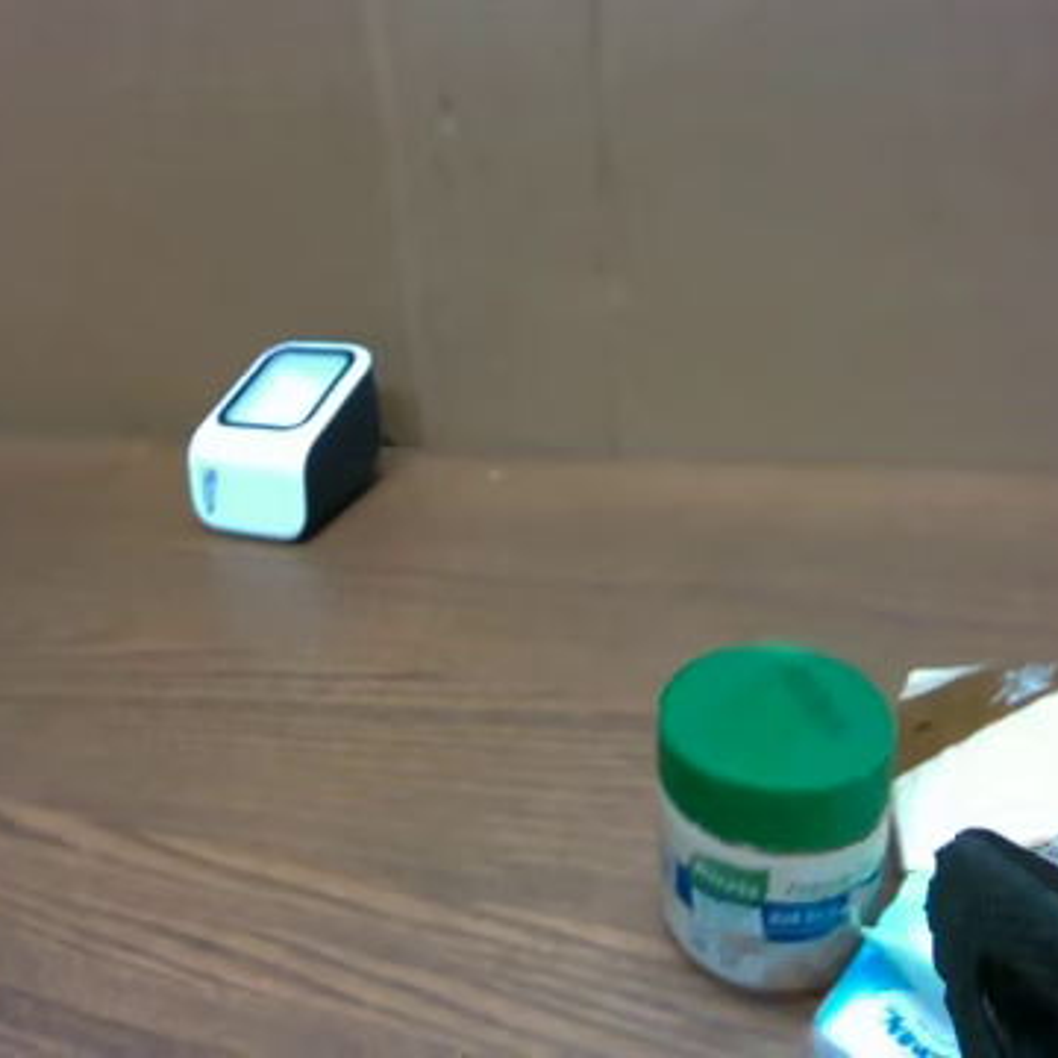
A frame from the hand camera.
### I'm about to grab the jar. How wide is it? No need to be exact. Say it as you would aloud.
Six centimetres

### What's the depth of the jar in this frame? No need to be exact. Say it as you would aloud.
Twenty-five centimetres

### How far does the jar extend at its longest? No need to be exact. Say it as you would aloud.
Ten centimetres

